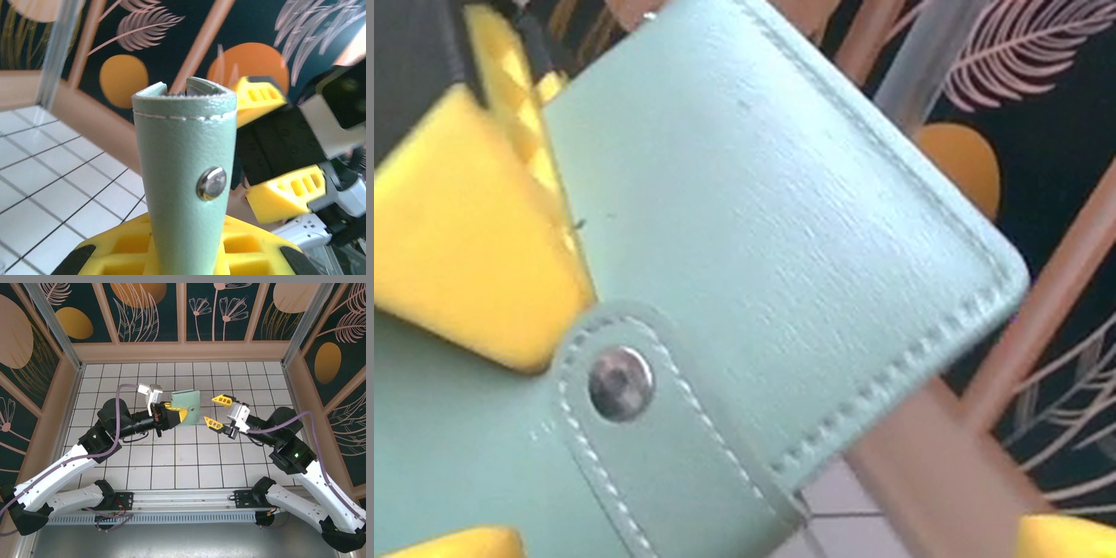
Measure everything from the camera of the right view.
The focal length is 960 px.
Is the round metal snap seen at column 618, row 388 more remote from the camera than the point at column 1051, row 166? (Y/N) N
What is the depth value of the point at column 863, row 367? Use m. 0.124 metres
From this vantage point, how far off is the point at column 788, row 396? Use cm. 12.6 centimetres
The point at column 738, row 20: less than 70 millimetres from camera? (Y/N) N
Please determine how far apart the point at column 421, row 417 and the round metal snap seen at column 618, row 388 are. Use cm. 3.5 centimetres
